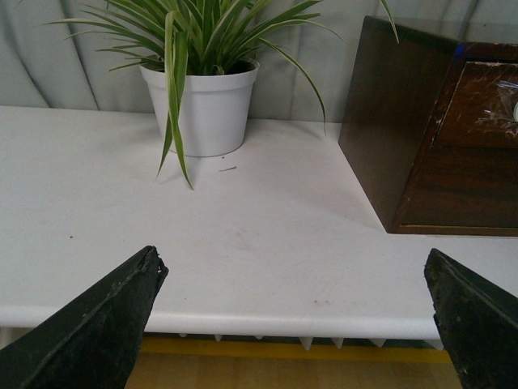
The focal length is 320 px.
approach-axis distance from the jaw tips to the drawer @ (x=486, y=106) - 0.23 meters
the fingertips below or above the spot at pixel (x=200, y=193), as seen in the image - below
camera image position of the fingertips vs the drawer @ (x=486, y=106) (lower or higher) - lower
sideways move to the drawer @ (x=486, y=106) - 0.21 meters right
